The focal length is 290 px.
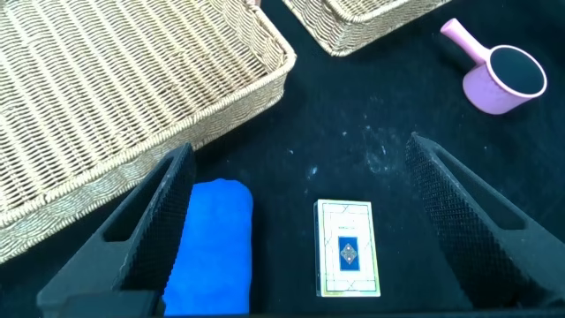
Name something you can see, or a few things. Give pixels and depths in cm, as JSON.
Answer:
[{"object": "pot", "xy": [499, 65], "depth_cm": 38.4}, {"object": "cloth", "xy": [212, 247], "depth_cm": 23.9}]

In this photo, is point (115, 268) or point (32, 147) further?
point (32, 147)

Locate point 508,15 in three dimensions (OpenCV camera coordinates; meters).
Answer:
(0.426, -0.261, 0.518)

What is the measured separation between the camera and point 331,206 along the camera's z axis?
11.95 inches

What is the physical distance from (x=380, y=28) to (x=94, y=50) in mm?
382

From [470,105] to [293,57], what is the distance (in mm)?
291

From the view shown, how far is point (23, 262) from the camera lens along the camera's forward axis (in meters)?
0.258

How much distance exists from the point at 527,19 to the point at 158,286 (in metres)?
0.726

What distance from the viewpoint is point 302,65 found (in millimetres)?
392

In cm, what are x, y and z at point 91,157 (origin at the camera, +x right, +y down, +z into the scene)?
(-19.4, 0.0, 29.6)

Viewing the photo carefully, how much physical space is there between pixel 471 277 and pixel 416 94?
37.7cm

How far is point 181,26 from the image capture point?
1.241ft

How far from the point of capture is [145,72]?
344 millimetres

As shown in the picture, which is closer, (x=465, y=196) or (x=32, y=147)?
(x=465, y=196)

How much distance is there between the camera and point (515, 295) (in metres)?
0.067

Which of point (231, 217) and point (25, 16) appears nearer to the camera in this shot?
point (231, 217)

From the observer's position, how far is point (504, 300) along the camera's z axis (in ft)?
0.232

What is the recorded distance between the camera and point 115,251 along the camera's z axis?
0.072m
